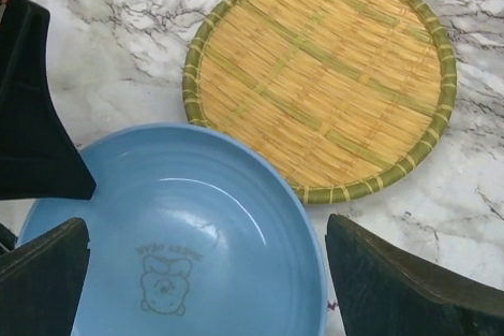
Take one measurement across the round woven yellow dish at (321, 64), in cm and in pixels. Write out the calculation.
True size ≈ 17.6 cm
Opposite edges: (222, 1), (431, 148)
Size in pixels = sqrt((431 - 222)^2 + (148 - 1)^2) = 256 px
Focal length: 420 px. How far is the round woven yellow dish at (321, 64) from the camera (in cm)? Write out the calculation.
Depth = focal length * true size / size in pixels = 420 * 17.6 / 256 = 28.9 cm
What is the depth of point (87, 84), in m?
0.334
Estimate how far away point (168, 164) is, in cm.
27.2
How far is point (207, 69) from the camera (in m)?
0.298
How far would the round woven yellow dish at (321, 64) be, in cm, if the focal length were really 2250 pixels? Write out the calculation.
Depth = focal length * true size / size in pixels = 2250 * 17.6 / 256 = 154.7 cm
